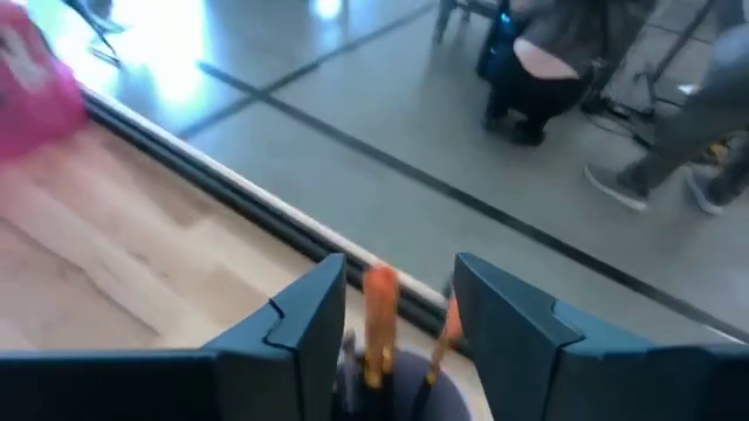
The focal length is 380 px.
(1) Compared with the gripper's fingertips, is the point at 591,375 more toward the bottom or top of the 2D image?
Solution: bottom
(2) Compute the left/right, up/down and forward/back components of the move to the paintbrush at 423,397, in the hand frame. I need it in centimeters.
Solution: right by 1.1 / down by 7.7 / forward by 2.7
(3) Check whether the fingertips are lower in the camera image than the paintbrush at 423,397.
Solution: no
